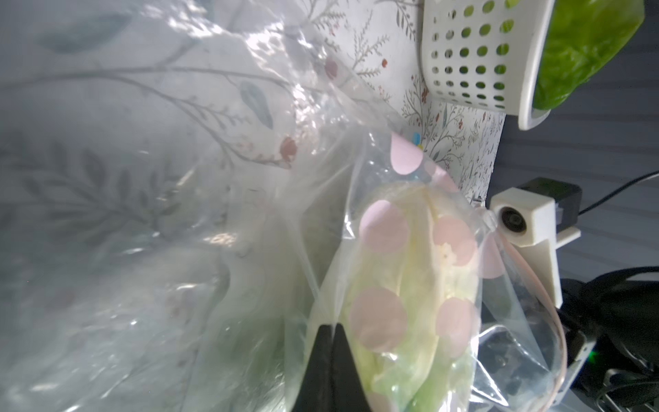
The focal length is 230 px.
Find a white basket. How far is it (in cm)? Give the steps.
Pixel: (479, 59)
Edge pixels: (421, 60), (538, 65)
Apparent span = √((538 - 421)² + (65 - 60)²) = 117 px
Actual span ≈ 8.4 cm
Depth = focal length × actual span / apparent span = 230 × 8.4 / 117 = 16.5 cm
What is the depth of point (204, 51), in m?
0.09
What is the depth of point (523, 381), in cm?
16.0
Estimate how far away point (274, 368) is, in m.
0.16
